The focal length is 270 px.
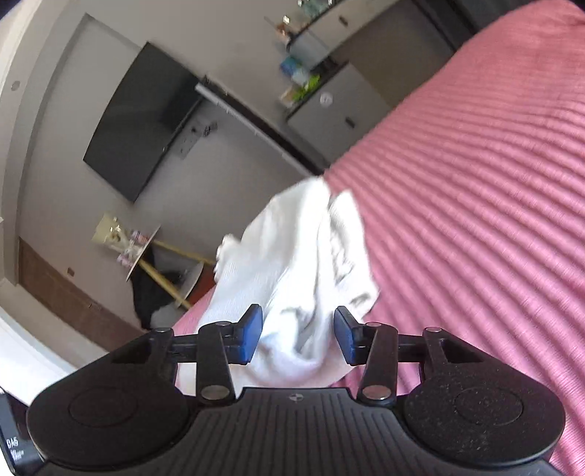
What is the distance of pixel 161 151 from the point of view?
60.34 inches

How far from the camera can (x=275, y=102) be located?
56.76 inches

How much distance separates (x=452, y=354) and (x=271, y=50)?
1.611m

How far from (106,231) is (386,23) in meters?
2.216

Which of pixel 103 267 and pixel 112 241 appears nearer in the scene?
pixel 112 241

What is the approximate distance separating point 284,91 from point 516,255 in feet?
5.064

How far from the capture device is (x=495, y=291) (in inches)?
4.60

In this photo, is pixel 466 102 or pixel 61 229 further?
pixel 61 229

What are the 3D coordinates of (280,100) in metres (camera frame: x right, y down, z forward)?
(-0.065, -0.735, 1.341)

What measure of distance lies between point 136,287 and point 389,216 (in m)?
2.191

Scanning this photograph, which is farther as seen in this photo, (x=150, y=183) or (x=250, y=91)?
(x=150, y=183)

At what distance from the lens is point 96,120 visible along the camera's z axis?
4.623ft

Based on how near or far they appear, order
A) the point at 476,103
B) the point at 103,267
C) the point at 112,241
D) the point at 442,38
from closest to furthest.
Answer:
the point at 476,103
the point at 442,38
the point at 112,241
the point at 103,267

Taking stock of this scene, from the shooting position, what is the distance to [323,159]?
1.436 meters

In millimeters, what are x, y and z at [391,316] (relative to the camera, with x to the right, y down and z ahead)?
(65, 51, 167)

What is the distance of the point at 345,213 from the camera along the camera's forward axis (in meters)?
0.244

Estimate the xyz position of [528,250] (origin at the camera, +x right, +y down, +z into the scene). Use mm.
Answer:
(130, 5, 110)

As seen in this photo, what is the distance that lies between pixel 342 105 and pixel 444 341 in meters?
1.192

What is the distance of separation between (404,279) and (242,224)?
1817mm

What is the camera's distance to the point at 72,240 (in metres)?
1.923

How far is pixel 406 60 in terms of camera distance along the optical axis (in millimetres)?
1270

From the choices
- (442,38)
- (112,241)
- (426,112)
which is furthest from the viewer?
(112,241)

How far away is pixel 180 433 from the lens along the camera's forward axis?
0.042 metres
